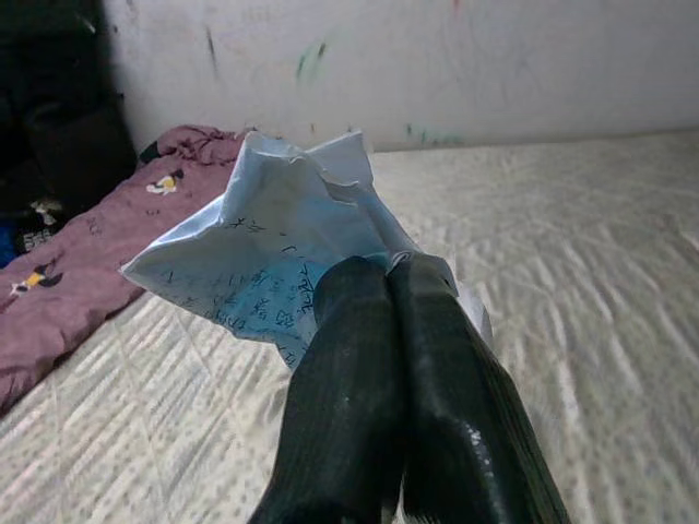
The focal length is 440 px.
Estimate the distance that separates the wall seen at <459, 56> and the crumpled paper seen at <263, 263>.
a: 382 mm
b: 681 mm
c: 2165 mm
d: 1214 mm
=> d
Please estimate how far pixel <659, 254> lies from pixel <33, 427>.
a: 2032 mm
b: 1371 mm
c: 625 mm
d: 926 mm
=> d
Could you tell me how far apart pixel <631, 154> and pixel <341, 45> really are?
a: 309 mm
b: 491 mm
c: 780 mm
=> c
